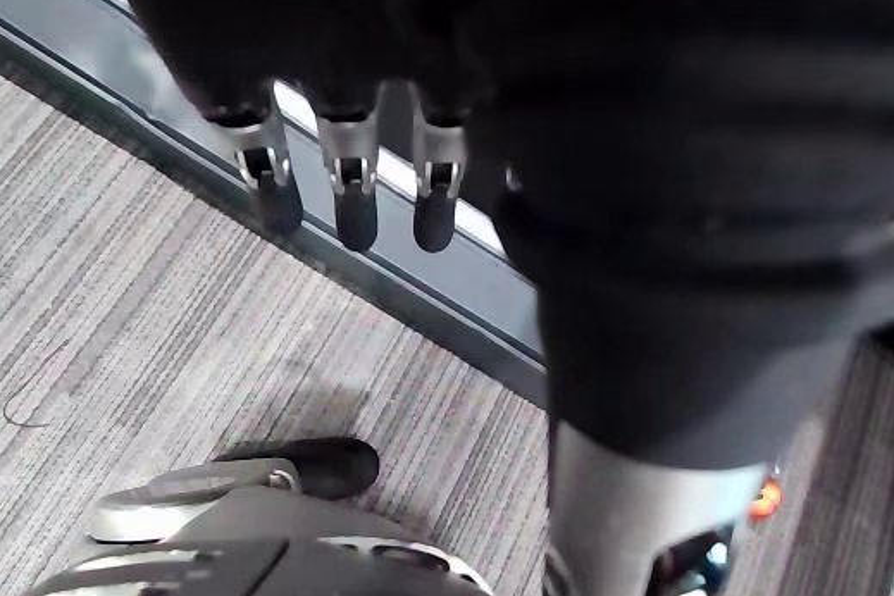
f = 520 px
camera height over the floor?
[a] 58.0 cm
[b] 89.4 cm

a

